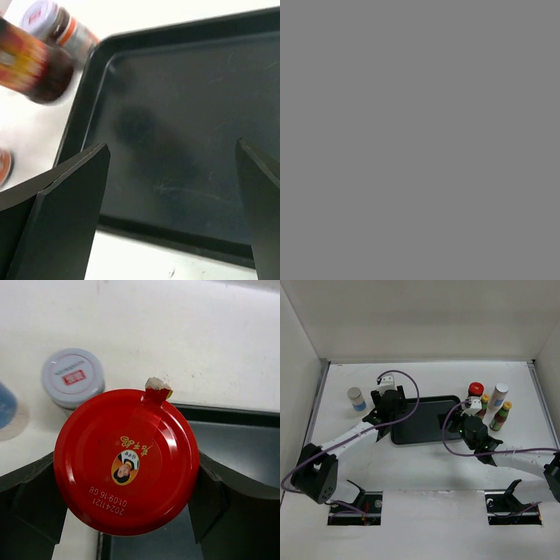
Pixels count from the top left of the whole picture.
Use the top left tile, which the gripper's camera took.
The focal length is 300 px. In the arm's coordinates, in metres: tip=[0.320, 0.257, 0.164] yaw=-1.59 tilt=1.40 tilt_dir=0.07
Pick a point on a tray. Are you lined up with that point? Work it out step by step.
Tray: pixel (241, 91)
Where the gripper would land, going straight down: (251, 201)
Offset right in the image ~ 0.003 m
Offset up in the image ~ 0.109 m
Image right, in the arm's axes = (cos(yaw), sin(yaw)) = (cos(-1.59), sin(-1.59)) = (-0.019, -1.000)
Image up, in the arm's axes = (-sin(yaw), cos(yaw)) = (1.000, -0.019)
Move = offset right * image right + offset up * image up = 0.003 * (-0.019, -1.000) + 0.109 * (1.000, -0.019) = (0.109, -0.005) m
New position = tip + move = (0.320, 0.257) + (0.109, -0.005) = (0.429, 0.252) m
Distance to move = sqrt(0.109**2 + (-0.005)**2) = 0.109 m
Lined up (within 0.02 m)? 0.109 >= 0.02, so no
